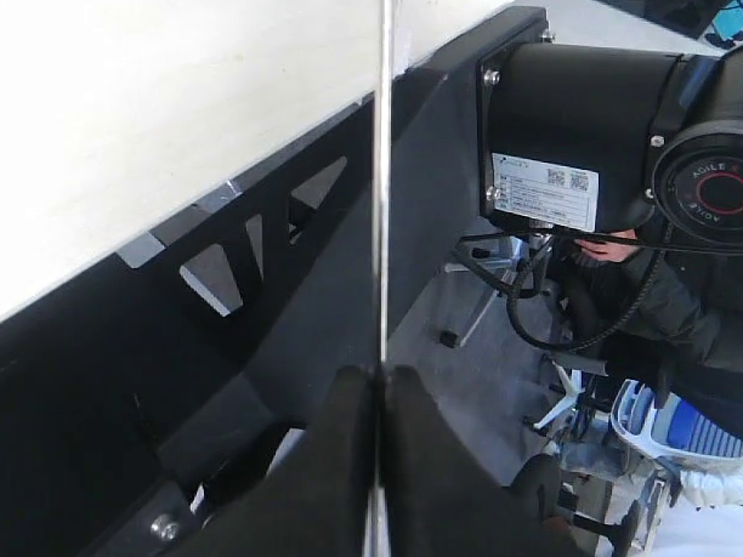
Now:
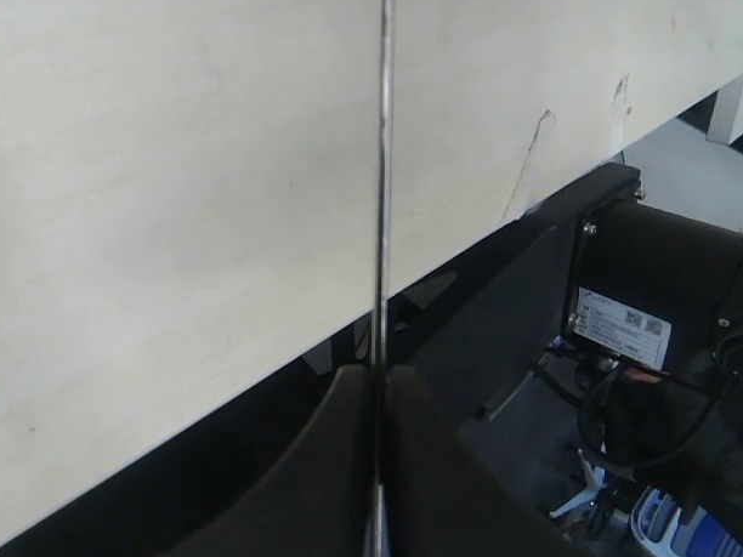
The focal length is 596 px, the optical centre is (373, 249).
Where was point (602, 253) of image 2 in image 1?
[510, 105]
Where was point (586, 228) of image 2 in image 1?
[487, 77]
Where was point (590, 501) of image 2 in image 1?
[571, 407]
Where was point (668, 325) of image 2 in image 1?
[594, 175]
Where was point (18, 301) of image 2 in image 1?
out of view
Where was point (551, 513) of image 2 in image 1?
[536, 425]
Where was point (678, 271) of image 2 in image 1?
[597, 106]
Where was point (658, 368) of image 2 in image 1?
[591, 229]
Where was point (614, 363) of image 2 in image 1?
[546, 237]
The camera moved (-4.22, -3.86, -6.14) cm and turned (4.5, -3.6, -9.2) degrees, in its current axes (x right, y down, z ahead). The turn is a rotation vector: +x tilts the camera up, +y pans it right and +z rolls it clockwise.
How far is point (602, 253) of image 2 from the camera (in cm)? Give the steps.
In image 1: (510, 105)
Lens distortion: small
With the camera's turn undone = (510, 105) rotated by (-4.5, 3.6, 9.2) degrees = (565, 178)
Shift in y = 178 − 253 = -75 px
Pixels from centre = 178 − 249 = -71 px
Depth = (focal length × move down − pixels from centre × move ahead) ÷ shift = (596 × (-3.86) − (-71) × (-6.14)) ÷ (-75) = (-2300.56 − 435.94) ÷ (-75) = -2736.5 ÷ (-75) = 36.5 cm
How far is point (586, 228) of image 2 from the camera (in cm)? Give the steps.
In image 1: (487, 77)
Lens distortion: small
With the camera's turn undone = (487, 77) rotated by (-4.5, 3.6, 9.2) degrees = (546, 147)
Shift in y = 147 − 228 = -81 px
Pixels from centre = 147 − 249 = -102 px
Depth = (focal length × move down − pixels from centre × move ahead) ÷ shift = (596 × (-3.86) − (-102) × (-6.14)) ÷ (-81) = (-2300.56 − 626.28) ÷ (-81) = -2926.84 ÷ (-81) = 36.1 cm
